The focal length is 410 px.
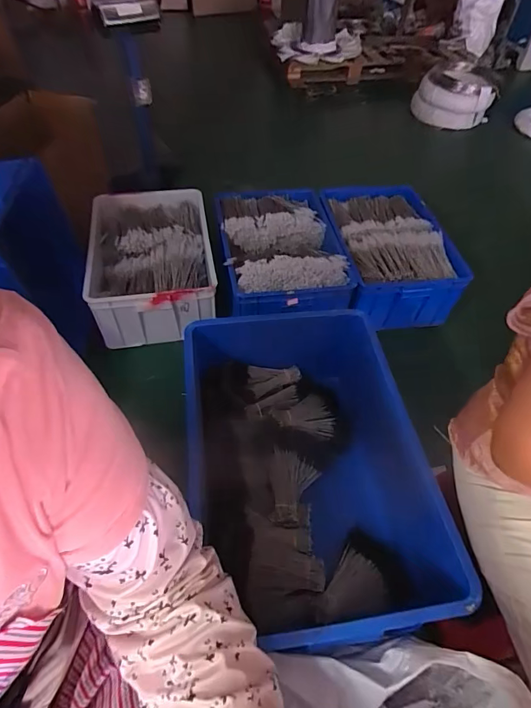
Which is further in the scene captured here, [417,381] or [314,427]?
[417,381]

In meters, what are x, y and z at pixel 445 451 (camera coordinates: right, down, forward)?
(0.561, 0.302, 1.281)

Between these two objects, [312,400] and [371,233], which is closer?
[312,400]

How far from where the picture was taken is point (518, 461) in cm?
51.2

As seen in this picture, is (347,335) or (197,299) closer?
(347,335)

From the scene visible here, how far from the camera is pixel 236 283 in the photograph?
1328mm

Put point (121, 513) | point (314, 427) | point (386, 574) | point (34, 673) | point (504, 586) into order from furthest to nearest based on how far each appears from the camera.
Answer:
point (314, 427)
point (386, 574)
point (504, 586)
point (34, 673)
point (121, 513)

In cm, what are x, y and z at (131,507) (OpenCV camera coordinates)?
(-8.8, 10.2, 27.2)

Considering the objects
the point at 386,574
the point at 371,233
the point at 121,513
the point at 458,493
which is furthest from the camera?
the point at 371,233

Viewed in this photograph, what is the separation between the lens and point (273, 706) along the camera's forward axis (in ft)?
0.895

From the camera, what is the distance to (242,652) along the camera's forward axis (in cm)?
28.8

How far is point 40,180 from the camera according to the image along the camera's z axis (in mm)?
1148

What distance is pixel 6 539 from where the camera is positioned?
0.212 m

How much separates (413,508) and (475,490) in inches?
5.99

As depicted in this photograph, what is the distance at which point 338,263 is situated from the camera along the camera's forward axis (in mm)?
1404

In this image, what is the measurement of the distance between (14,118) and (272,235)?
43.18 inches

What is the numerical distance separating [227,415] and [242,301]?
50.6 centimetres

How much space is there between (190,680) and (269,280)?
1152mm

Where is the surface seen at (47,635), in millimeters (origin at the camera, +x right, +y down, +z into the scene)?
(-196, 254, 370)

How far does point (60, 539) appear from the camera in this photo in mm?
248

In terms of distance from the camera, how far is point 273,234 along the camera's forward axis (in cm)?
152.7

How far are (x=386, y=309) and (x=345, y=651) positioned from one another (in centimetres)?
107.9

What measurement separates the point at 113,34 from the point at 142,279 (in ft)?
2.949
